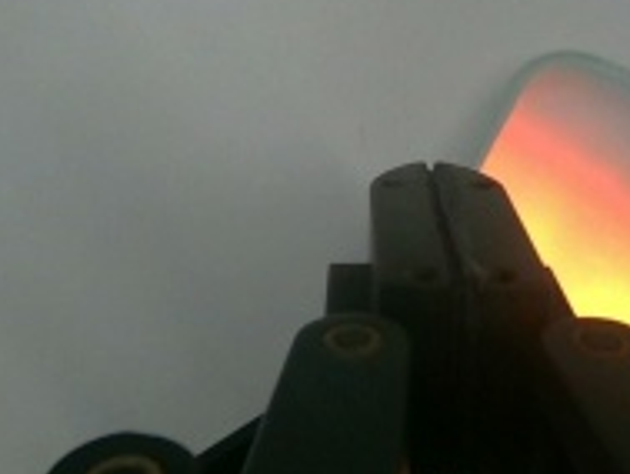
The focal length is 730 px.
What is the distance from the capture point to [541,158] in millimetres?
136

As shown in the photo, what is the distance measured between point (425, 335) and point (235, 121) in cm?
8.2

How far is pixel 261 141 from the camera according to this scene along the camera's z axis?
145 mm

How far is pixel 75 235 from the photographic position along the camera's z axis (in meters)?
0.148

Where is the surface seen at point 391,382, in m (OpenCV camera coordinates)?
(0.007, 0.013, 0.066)

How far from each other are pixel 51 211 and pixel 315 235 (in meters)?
0.054

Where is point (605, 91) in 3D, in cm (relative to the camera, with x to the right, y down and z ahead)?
(5.7, -2.8, 13.6)

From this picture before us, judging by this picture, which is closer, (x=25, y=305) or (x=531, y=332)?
(x=531, y=332)

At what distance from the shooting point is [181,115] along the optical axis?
148 millimetres

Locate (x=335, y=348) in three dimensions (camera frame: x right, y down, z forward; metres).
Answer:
(0.002, 0.011, 0.071)

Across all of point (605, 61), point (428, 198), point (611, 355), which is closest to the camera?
point (611, 355)

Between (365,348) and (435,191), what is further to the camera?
(435,191)

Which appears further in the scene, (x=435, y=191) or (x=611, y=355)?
(x=435, y=191)

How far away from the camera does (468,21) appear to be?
0.467 ft

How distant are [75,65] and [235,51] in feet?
0.112

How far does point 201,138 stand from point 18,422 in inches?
2.54

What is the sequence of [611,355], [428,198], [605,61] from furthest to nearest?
[605,61]
[428,198]
[611,355]

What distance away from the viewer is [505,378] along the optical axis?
3.01 inches

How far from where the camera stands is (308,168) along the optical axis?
143mm

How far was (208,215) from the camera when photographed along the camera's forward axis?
145mm

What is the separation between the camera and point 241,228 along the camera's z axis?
5.64 inches

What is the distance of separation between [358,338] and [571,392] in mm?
21

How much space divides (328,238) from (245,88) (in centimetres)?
3.5
